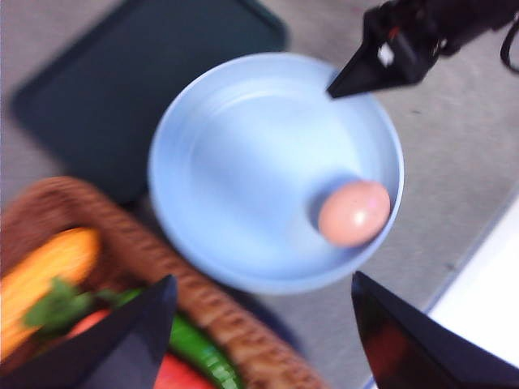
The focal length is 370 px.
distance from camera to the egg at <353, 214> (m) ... 0.309
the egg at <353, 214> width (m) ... 0.060
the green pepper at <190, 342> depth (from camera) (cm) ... 29.6
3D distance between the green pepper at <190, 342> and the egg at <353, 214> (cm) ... 16.9
